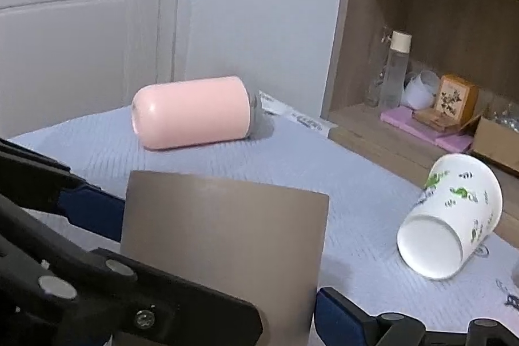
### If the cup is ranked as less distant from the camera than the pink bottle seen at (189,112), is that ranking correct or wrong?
correct

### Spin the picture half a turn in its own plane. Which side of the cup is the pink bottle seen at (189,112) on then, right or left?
right

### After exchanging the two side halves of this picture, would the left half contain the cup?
yes

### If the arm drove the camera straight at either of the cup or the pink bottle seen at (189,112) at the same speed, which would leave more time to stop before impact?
the pink bottle

